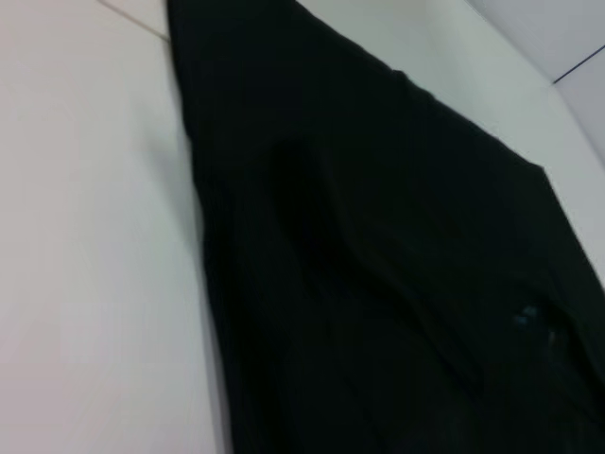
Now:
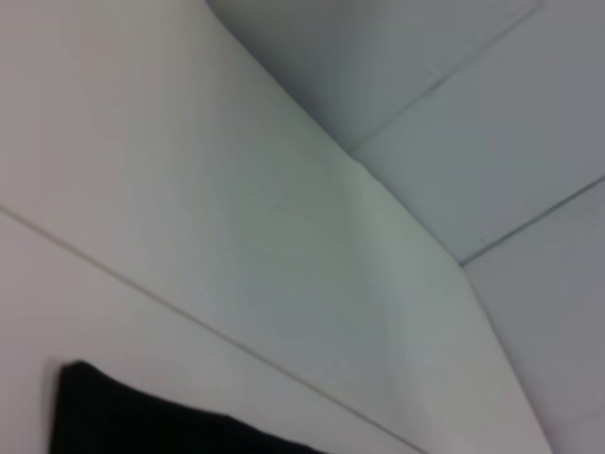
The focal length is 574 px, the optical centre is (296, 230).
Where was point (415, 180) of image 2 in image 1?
out of view
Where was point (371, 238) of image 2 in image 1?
[460, 50]
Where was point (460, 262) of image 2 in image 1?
[554, 81]
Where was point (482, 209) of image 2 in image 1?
[580, 13]
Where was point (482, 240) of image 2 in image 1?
[580, 50]
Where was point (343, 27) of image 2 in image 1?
out of view
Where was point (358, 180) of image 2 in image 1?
out of view
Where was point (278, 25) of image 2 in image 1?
out of view
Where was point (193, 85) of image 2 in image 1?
out of view
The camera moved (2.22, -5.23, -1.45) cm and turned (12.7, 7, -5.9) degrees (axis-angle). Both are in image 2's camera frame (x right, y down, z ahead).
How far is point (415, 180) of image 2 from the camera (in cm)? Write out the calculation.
Same point in image 1: out of view, so can't triangulate
Depth by eye ≈ 105.5 cm
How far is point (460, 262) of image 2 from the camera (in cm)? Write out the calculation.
Same point in image 1: (554, 81)
Lens distortion: small
Without the rotation = (554, 81) rotated by (-12.7, -7, 5.9) degrees = (475, 237)
Parallax in y = 237 - 262 = -25 px
Pixels from centre = 237 - 230 = 7 px
Depth = (focal length * move down - pixels from centre * move ahead) / parallax = (574 * (-5.23) - 7 * (-1.45)) / (-25) = (-3002.02 - (-10.15)) / (-25) = -2991.87 / (-25) = 119.7 cm
